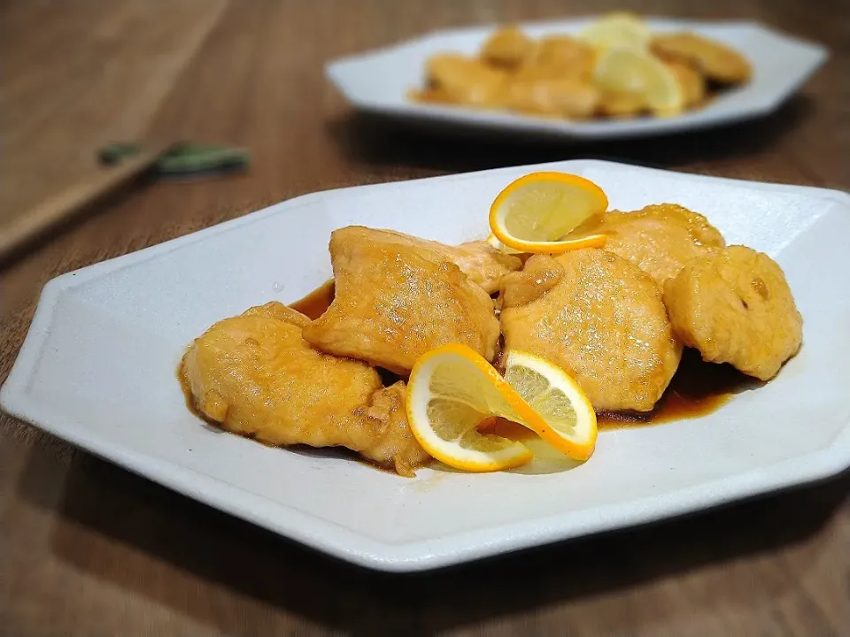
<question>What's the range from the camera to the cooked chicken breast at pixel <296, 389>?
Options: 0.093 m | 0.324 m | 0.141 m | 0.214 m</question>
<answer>0.324 m</answer>
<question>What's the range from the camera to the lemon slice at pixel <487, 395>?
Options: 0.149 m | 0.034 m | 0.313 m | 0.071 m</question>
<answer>0.313 m</answer>
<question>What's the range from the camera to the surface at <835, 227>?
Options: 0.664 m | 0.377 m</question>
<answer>0.377 m</answer>
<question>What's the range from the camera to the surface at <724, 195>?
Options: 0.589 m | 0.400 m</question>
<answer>0.400 m</answer>
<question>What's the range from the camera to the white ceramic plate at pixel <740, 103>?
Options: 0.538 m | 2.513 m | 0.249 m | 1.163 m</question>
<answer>0.538 m</answer>
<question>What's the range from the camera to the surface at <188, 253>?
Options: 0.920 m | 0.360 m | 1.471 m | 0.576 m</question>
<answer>0.360 m</answer>
